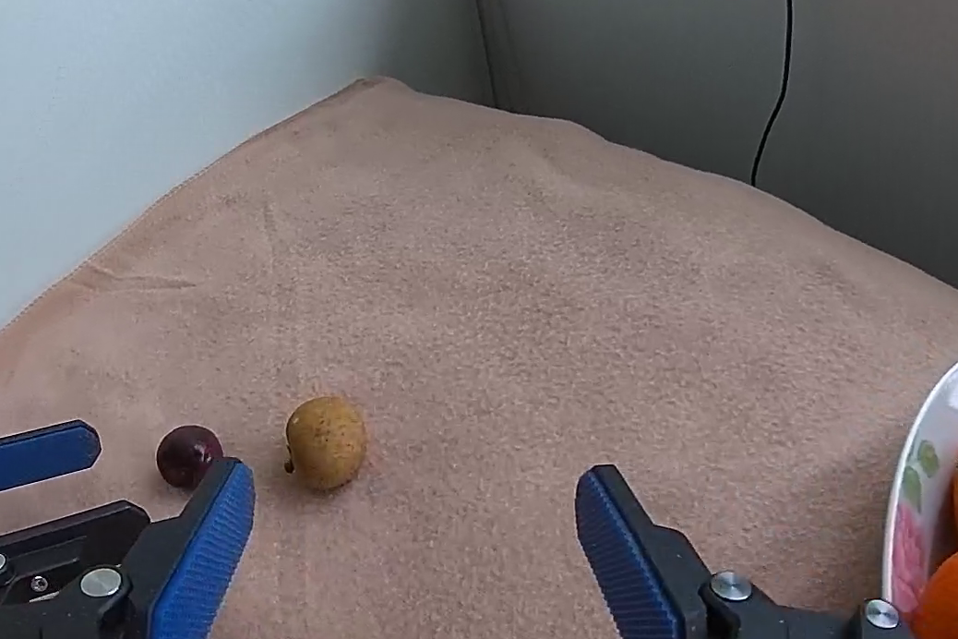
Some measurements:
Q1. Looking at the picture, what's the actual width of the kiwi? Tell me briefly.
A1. roughly 26 mm

